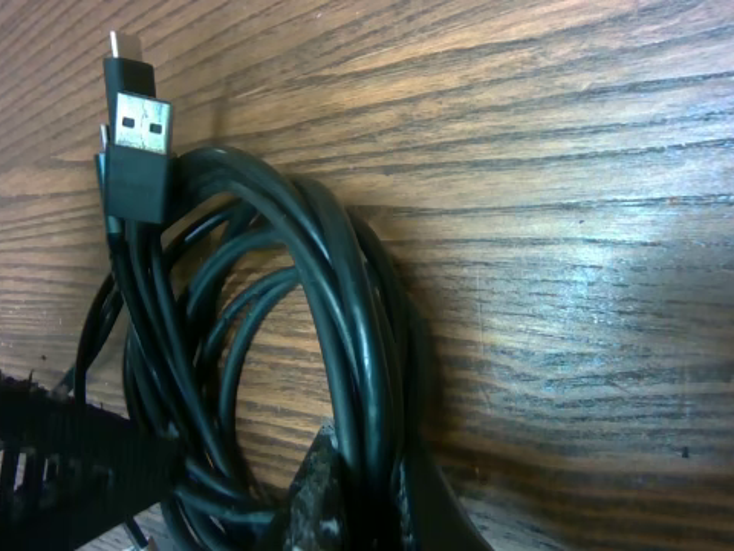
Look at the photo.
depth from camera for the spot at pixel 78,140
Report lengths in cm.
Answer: 20.0 cm.
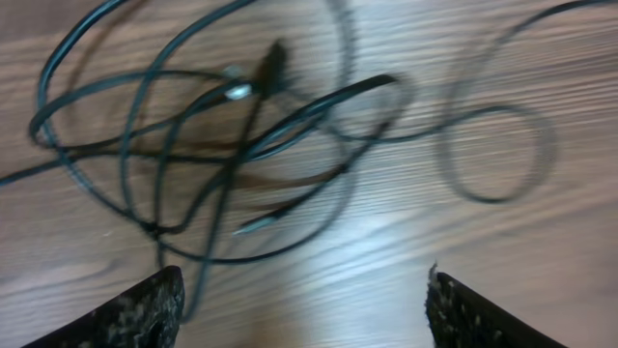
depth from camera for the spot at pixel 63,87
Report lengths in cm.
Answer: 20.0 cm.
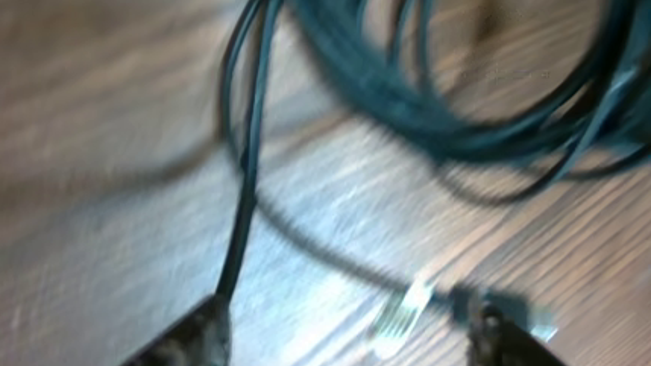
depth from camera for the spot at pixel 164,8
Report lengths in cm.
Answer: 13.8 cm.
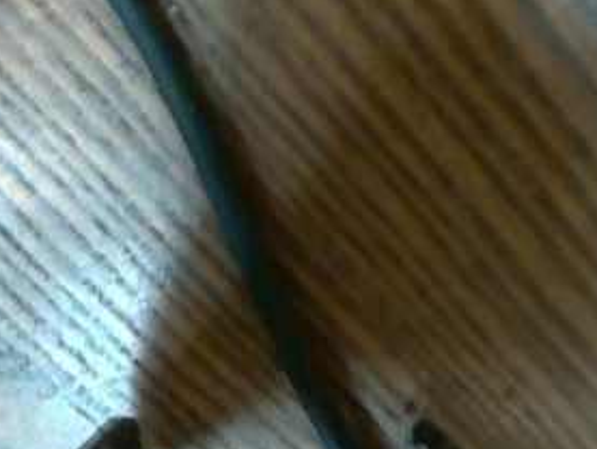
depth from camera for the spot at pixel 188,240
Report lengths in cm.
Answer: 8.7 cm.
